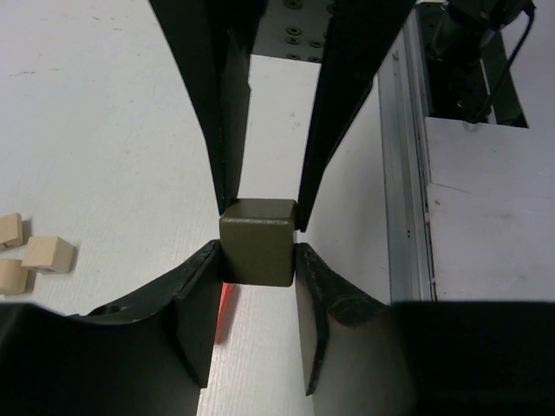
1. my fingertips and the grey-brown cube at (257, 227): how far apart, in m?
0.020 meters.
